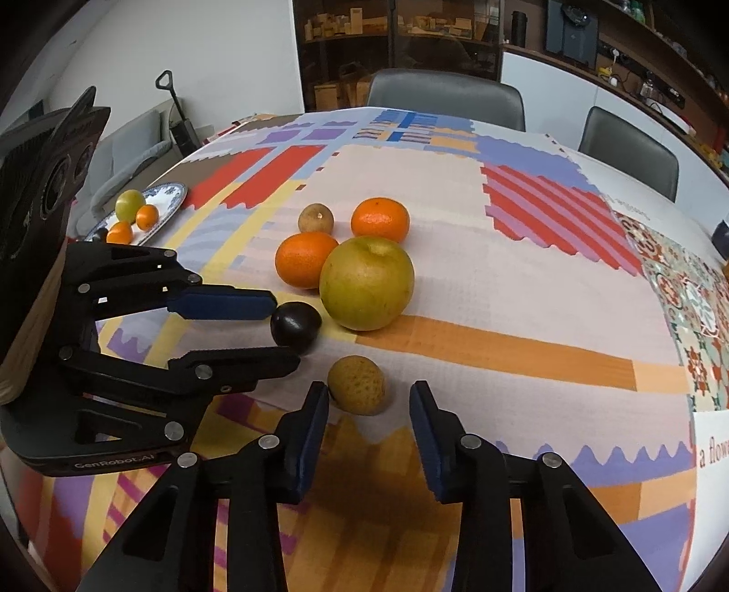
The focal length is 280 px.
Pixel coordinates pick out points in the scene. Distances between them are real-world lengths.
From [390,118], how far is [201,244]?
1.411 ft

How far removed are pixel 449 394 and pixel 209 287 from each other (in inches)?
5.18

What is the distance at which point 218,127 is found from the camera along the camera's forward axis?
1399mm

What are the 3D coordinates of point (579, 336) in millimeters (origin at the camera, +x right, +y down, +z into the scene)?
(138, 14, 146)

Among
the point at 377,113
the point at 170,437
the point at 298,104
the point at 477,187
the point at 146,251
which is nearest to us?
the point at 170,437

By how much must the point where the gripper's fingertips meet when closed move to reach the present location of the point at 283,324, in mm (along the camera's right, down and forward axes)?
(-44, -31, 7)

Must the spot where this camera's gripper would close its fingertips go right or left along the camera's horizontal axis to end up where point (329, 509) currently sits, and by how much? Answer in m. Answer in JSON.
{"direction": "left", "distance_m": 0.018}

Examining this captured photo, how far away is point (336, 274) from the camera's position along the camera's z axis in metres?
0.13

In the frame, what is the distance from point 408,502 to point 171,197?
0.41m

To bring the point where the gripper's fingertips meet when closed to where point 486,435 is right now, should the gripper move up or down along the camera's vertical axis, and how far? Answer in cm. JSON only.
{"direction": "down", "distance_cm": 2.2}

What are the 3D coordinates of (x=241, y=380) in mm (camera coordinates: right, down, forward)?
(-52, 27, 104)

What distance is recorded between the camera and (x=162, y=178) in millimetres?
364

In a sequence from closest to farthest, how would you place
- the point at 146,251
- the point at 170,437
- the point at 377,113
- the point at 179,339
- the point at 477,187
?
the point at 170,437 < the point at 146,251 < the point at 179,339 < the point at 477,187 < the point at 377,113

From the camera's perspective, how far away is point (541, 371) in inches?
5.31

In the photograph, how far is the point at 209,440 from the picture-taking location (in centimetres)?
11.9

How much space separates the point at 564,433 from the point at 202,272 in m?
0.27

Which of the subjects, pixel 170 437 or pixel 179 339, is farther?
pixel 179 339

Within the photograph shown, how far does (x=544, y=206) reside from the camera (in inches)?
9.47

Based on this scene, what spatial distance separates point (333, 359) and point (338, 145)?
1.069ft

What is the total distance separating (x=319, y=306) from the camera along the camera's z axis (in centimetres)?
16.8

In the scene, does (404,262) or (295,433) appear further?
(404,262)

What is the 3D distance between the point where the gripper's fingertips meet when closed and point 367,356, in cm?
2.3

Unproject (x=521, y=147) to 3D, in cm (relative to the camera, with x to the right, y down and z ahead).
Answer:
(26.1, -28.4, 36.5)

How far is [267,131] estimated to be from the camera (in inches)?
17.38

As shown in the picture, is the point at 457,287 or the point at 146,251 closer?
the point at 146,251

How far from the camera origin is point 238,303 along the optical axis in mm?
134

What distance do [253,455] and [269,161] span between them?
37.3 cm
